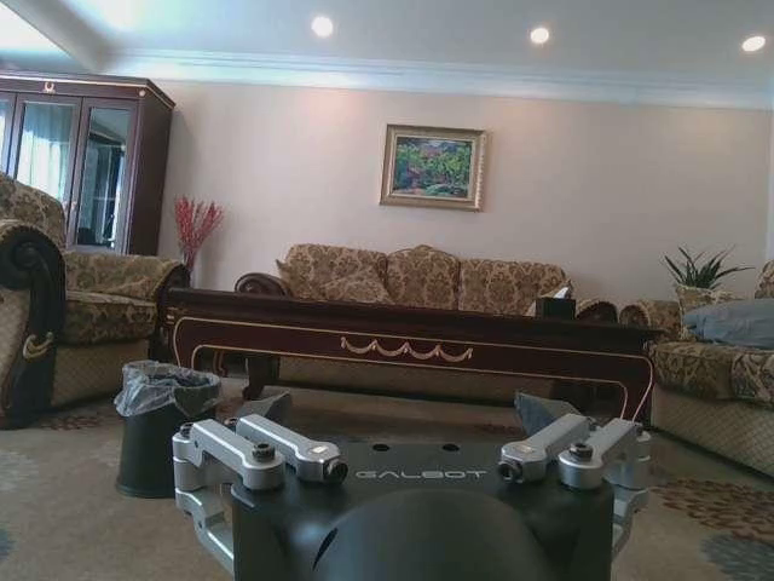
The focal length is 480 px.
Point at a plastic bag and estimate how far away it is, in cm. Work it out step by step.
Location: (143, 375)
Endpoints: (124, 388), (219, 390)
Size in the image = √((219 − 124)² + (390 − 388)²) = 95 px
True size ≈ 21.8 cm
Depth = focal length × true size / size in the image = 480 × 21.8 / 95 = 110.1 cm
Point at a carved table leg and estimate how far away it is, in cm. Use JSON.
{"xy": [261, 366], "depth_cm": 237.5}
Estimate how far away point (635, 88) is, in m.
3.715
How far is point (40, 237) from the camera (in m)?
1.509
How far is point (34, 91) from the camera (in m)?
3.548
